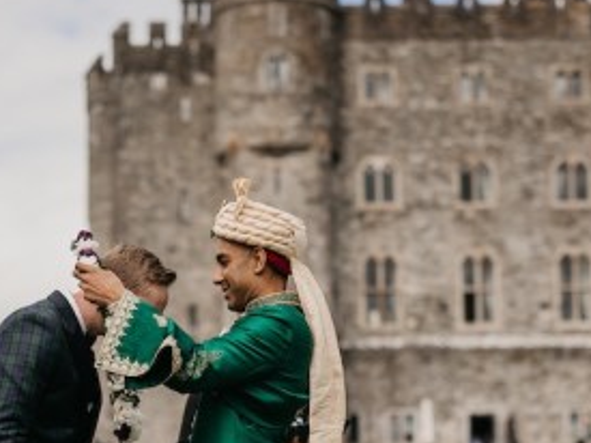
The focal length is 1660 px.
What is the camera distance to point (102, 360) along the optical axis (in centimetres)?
597

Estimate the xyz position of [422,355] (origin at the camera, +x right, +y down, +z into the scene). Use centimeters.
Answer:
(348, 369, 4563)

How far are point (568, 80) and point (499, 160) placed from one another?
300cm

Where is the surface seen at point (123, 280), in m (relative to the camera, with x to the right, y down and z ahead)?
(-0.67, 0.23, 6.49)

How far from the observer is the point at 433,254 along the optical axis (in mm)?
46447

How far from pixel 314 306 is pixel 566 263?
40540 millimetres

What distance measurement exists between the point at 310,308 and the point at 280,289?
200 millimetres

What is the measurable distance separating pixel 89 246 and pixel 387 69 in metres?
41.2

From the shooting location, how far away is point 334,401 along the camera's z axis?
6587mm

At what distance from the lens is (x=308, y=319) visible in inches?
261

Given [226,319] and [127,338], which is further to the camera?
[226,319]

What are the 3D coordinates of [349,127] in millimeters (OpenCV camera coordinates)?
(1513, -2632, 46930)

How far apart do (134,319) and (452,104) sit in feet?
137

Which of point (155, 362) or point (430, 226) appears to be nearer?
point (155, 362)

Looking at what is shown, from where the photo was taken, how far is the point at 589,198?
46692mm

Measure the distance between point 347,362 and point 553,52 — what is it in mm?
10565

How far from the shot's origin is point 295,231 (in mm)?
6704

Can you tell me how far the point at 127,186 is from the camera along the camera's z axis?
1878 inches

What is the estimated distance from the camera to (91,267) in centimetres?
630

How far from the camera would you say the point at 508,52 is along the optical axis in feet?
156

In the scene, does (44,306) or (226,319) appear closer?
(44,306)
